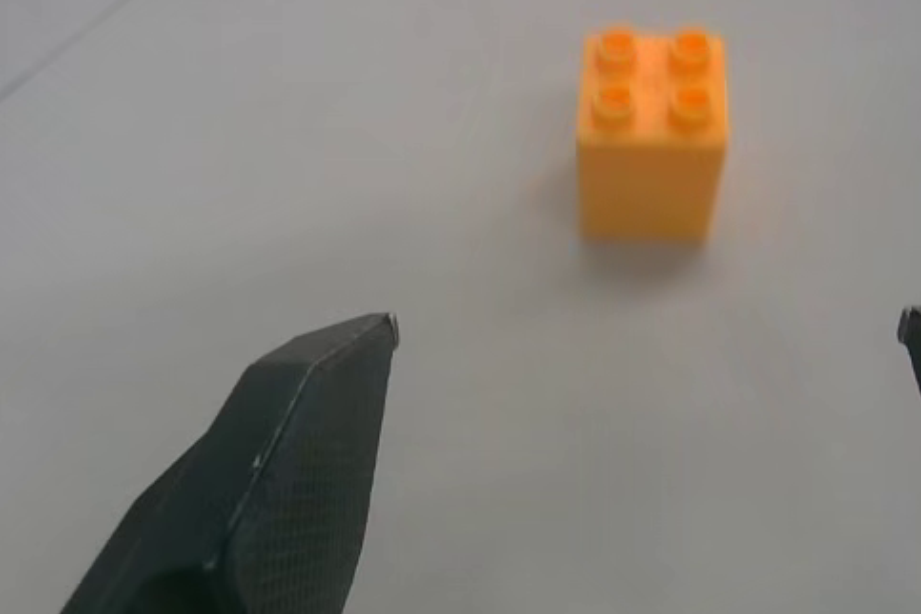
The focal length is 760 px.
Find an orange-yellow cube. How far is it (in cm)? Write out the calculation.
Position in the image: (651, 111)
Opposite edges: (649, 238), (654, 34)
Size in the image = sqrt((654 - 649)^2 + (238 - 34)^2) = 204 px
Actual size ≈ 4.6 cm
Distance from the camera = focal length * actual size / size in the image = 760 * 4.6 / 204 = 17.1 cm
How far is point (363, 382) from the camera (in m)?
0.087
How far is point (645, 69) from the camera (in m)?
0.165
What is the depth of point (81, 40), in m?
0.238
